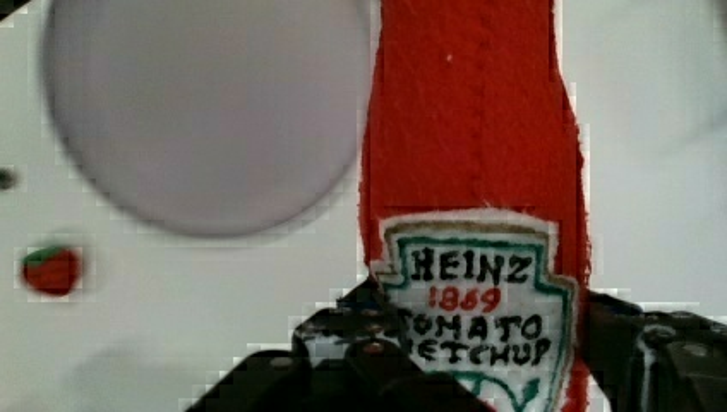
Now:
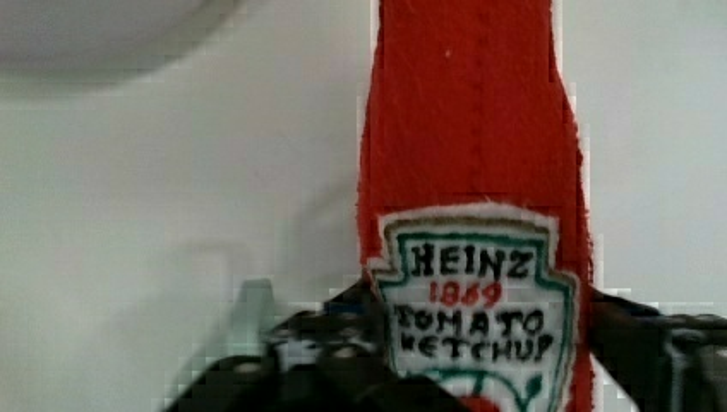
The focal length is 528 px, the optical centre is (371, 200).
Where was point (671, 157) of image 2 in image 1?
hidden
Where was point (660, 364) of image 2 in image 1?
on the gripper
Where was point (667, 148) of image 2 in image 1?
hidden
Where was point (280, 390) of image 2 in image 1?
on the gripper
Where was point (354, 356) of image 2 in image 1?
on the gripper
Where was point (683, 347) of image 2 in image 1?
on the gripper
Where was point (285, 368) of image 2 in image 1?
on the gripper
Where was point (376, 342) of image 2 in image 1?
on the gripper
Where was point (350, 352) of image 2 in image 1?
on the gripper
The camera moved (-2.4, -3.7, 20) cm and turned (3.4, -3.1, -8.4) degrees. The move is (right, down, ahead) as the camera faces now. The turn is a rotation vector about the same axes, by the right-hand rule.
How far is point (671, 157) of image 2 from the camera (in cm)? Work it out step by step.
Same point in image 1: hidden, so can't triangulate
Depth ≈ 23.8 cm
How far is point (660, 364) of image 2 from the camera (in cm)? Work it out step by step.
Same point in image 1: it moves with the camera, so can't triangulate
Depth ≈ 11.9 cm
